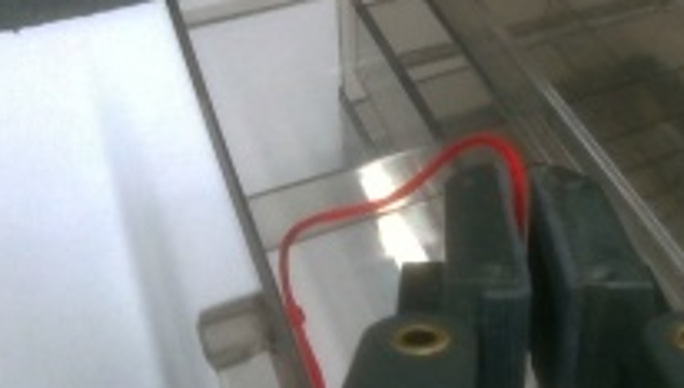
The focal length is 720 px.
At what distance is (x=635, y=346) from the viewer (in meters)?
0.066

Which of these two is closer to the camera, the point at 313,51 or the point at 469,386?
the point at 469,386

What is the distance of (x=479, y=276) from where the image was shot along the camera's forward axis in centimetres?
7.4

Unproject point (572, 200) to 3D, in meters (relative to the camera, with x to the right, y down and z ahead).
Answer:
(0.029, 0.001, 0.086)

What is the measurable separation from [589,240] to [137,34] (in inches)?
9.91

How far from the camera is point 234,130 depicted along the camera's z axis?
0.262m

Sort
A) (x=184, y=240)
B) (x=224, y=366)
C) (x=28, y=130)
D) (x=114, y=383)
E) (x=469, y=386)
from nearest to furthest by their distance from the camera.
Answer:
1. (x=469, y=386)
2. (x=224, y=366)
3. (x=114, y=383)
4. (x=184, y=240)
5. (x=28, y=130)

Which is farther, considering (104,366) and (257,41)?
(257,41)

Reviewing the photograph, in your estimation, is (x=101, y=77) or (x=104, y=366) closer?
(x=104, y=366)

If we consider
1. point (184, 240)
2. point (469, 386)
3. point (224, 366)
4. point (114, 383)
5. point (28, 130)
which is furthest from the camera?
point (28, 130)

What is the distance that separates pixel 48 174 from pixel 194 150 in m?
0.047

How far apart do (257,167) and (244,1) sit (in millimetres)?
75

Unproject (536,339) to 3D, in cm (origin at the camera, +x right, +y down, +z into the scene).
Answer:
(2.3, 1.7, 8.3)

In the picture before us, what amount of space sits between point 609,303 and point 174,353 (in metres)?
0.166

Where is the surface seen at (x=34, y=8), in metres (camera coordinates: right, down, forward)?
(-0.497, -0.308, 1.262)

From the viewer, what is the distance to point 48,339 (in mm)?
220

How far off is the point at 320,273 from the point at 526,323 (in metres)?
0.157

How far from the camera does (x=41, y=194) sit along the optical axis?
0.251 metres

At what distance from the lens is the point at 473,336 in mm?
68

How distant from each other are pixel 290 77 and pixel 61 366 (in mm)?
125

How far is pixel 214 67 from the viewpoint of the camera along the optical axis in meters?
0.282

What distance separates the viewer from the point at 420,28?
0.177 m

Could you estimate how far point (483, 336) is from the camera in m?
0.072
